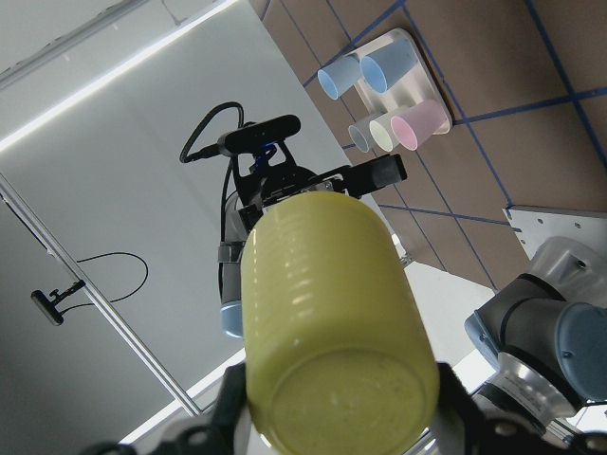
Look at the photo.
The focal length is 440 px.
What depth would a depth sensor at the camera report for the surface at (342, 134), in inches? Roughly is fine.
55in
How far from the camera would you say the surface at (516, 240) is, in inches? Roughly is fine.
36in
Report the depth value at the surface at (425, 66). Report lengths in inches. Roughly is fine.
32in
Which is nearest the camera out of the surface at (542, 104) and the surface at (385, 124)?
the surface at (542, 104)
Estimate how far from the lens the surface at (298, 387) is. Report lengths in inches. Roughly is fine.
5in
Looking at this photo, what's the depth of the surface at (553, 269), in inches? Roughly is fine.
29in
